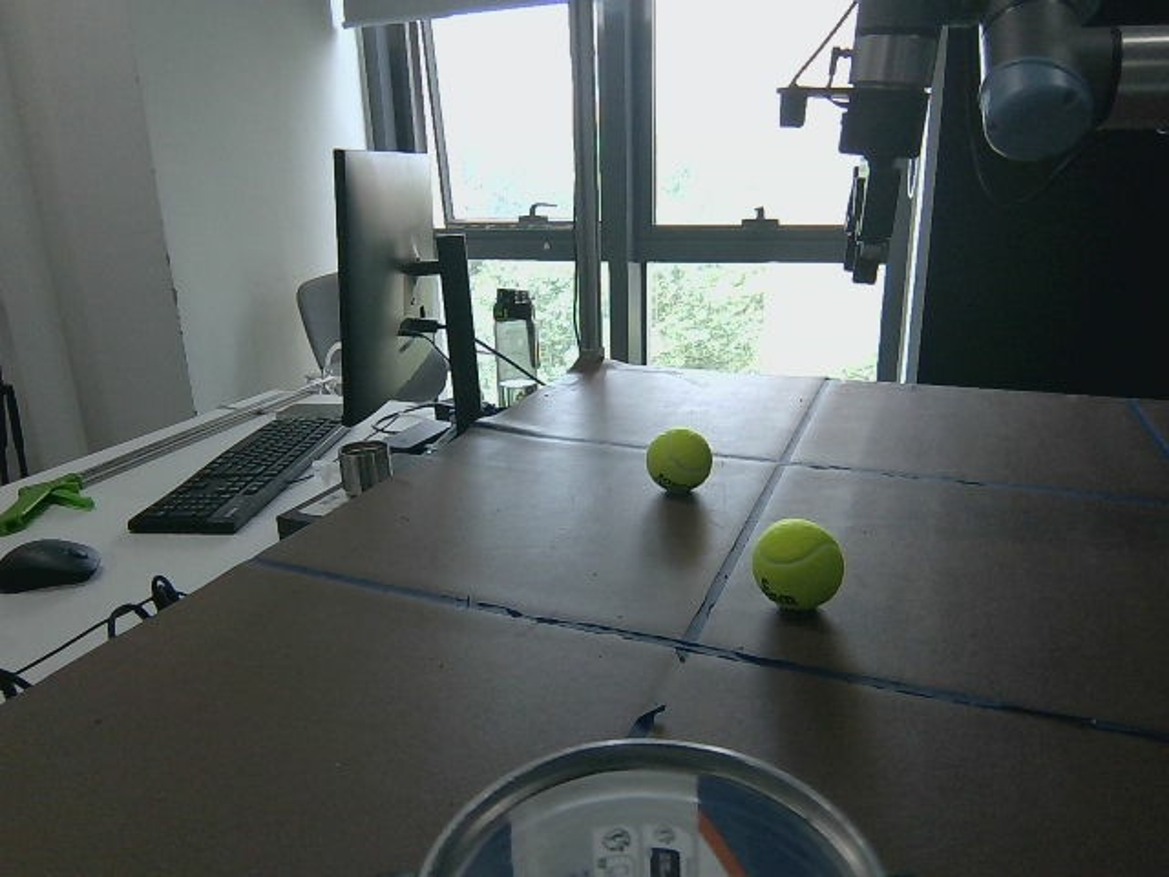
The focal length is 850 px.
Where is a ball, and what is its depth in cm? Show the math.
Position in the image: (797, 558)
Endpoints: (798, 519), (798, 609)
Apparent size = 609 - 519 = 90 px
Real size: about 6.6 cm
Depth = focal length * real size / apparent size = 850 * 6.6 / 90 = 62.3 cm
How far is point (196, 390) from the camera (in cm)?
225.8
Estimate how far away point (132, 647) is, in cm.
61.9
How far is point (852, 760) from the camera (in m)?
0.481
